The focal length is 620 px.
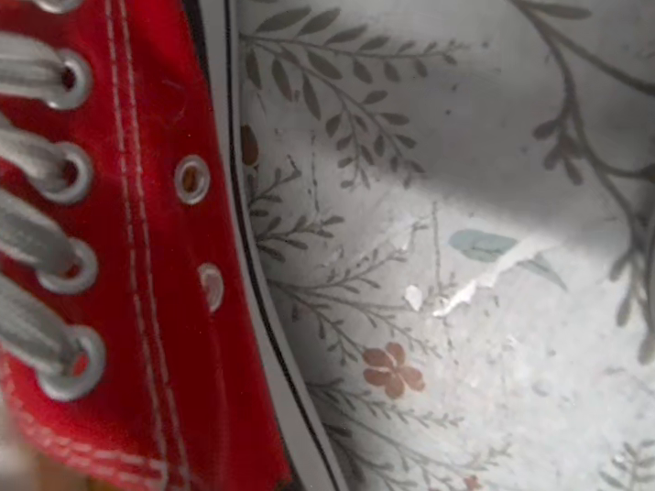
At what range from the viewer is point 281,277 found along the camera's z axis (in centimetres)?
15.9

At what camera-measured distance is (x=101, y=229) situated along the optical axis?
9.6 cm

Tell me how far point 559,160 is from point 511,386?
0.05 metres

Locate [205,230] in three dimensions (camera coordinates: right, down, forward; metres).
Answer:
(-0.021, -0.003, 0.103)

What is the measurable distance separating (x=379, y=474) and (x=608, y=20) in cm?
11.3

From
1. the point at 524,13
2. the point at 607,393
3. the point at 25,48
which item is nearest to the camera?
the point at 25,48

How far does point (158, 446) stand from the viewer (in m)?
0.09

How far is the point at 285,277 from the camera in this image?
0.16 m

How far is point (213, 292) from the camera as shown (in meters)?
0.10

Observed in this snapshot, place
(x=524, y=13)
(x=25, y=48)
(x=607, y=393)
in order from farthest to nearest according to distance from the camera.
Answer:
(x=607, y=393) > (x=524, y=13) > (x=25, y=48)

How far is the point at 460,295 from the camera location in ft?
0.48

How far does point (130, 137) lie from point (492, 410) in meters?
0.10

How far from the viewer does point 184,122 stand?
0.10 meters

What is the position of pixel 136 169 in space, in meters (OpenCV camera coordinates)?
(-0.031, -0.012, 0.096)

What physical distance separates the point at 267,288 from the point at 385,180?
0.131 ft

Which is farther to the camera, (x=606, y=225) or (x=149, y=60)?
(x=606, y=225)

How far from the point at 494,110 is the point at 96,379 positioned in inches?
3.61

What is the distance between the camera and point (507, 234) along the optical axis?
0.14 m

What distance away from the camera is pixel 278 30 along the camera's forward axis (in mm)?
138

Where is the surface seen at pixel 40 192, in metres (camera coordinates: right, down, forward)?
(-0.047, -0.008, 0.094)

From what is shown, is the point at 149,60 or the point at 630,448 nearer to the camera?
the point at 149,60

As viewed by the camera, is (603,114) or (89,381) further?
(603,114)
